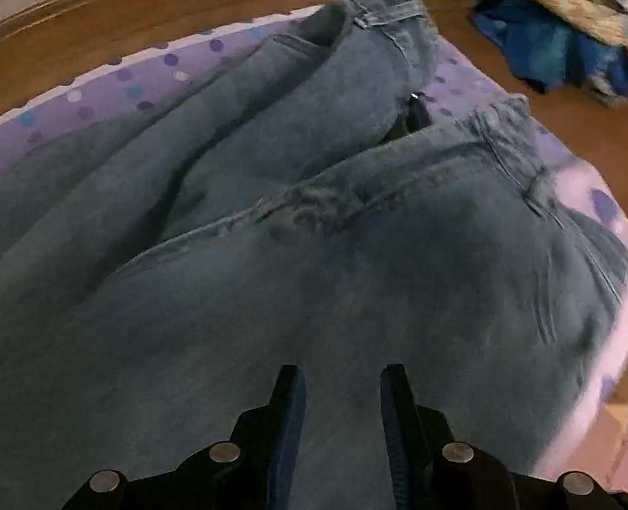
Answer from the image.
How far would I have to move to get from the point at [180, 483] to the point at [464, 381] in a straight line? Answer in cm. Round it. 15 centimeters.
Depth estimate for the point at [457, 146], please. Answer in cm. Round it. 21 centimeters.
From this vantage point, how far off is the point at [464, 381]? Answer in cm. Round it. 17 centimeters.
Please tell me the depth of the point at [542, 54] as seen from the camera. Answer in cm. Round it. 41 centimeters.
